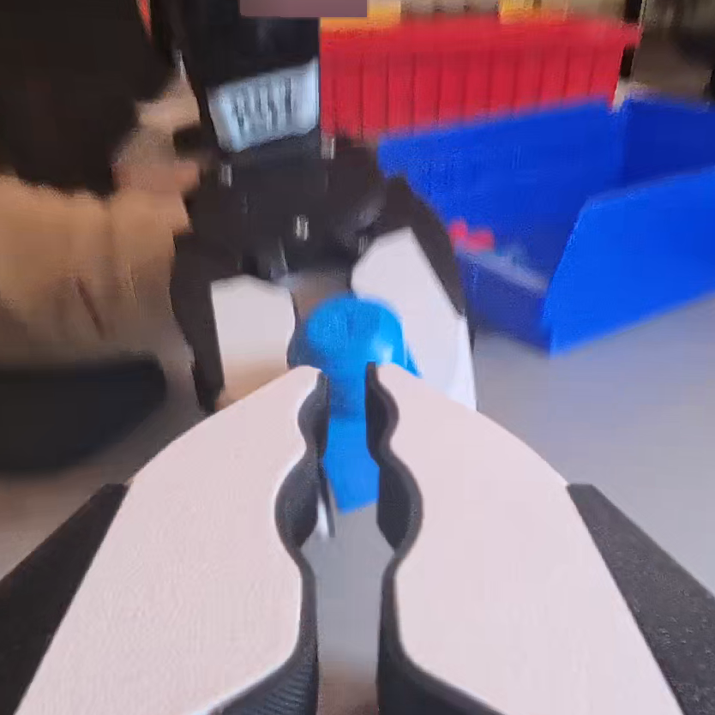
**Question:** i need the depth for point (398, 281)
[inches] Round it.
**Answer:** roughly 9 inches

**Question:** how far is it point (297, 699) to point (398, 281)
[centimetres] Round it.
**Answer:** roughly 18 centimetres

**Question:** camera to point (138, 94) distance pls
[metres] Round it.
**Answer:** roughly 1.40 metres

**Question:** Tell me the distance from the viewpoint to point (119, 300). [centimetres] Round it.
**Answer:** roughly 38 centimetres

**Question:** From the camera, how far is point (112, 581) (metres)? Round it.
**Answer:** roughly 0.08 metres

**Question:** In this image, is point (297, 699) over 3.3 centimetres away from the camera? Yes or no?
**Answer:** yes

